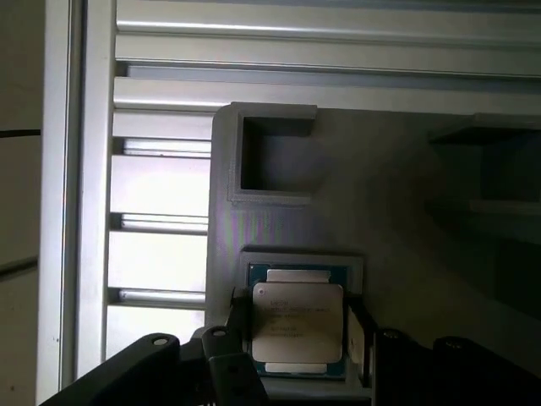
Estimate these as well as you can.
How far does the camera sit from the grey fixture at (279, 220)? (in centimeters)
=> I'd say 16.6 cm.
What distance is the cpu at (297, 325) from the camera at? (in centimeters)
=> It's roughly 15.4 cm from the lens.
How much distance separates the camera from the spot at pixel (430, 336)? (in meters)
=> 0.168 m from the camera.
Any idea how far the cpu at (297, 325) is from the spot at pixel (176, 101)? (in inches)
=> Roughly 5.0 in.
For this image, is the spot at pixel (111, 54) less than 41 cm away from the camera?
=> Yes
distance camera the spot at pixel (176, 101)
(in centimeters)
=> About 17.2 cm from the camera.
